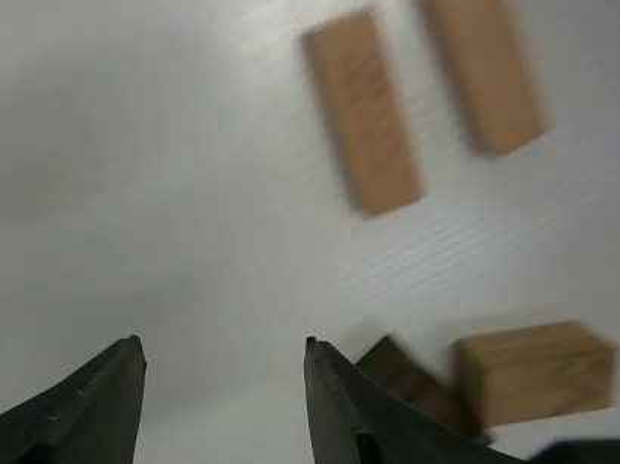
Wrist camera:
1. Would moving the gripper 2 cm in its pointing direction leave it still before the larger tan block seen at 552,369?
A. Yes B. No
A. Yes
2. Lateral offset, tool tip to the larger tan block seen at 552,369?
A. 14 cm left B. 14 cm right
B. 14 cm right
3. Distance the end effector must still advance to draw level with the brown block seen at 344,47?
A. 97 cm B. 24 cm C. 12 cm D. 48 cm
C. 12 cm
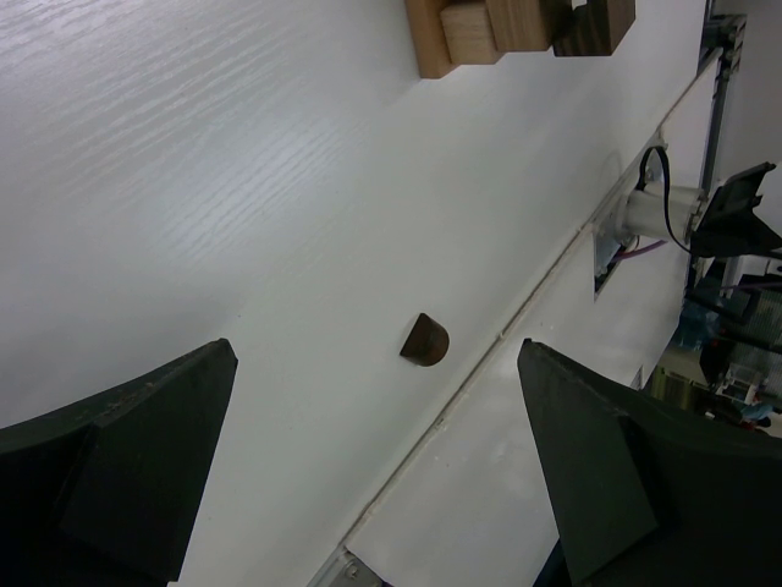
4. Would moving the gripper 7.6 cm in its pointing direction leave it still before the mid-brown block seen at 466,21?
A. Yes B. No
A. Yes
5. Lateral offset, tool tip to the mid-brown block seen at 466,21?
A. 5 cm left B. 5 cm right
B. 5 cm right
